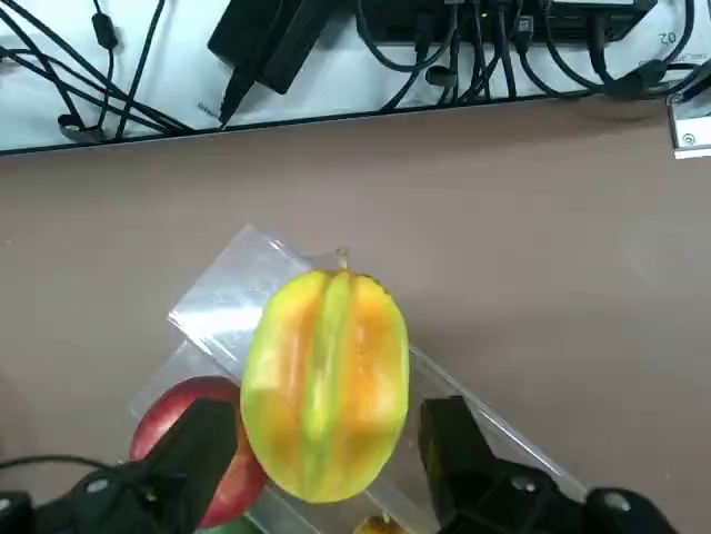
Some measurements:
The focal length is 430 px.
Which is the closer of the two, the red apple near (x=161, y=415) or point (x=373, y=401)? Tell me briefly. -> Point (x=373, y=401) is the nearer one.
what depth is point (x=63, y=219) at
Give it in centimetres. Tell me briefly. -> 40.0 centimetres or so.
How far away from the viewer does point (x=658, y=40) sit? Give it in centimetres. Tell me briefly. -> Roughly 41.1 centimetres from the viewpoint.
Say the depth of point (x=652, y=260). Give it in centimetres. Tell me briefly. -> The camera is 39.0 centimetres from point (x=652, y=260).
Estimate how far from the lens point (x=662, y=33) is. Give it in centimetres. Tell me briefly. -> Around 41.1 centimetres.
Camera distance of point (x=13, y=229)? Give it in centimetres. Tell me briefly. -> 39.9 centimetres.
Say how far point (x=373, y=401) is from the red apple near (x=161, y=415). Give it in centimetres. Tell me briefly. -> 12.7 centimetres or so.
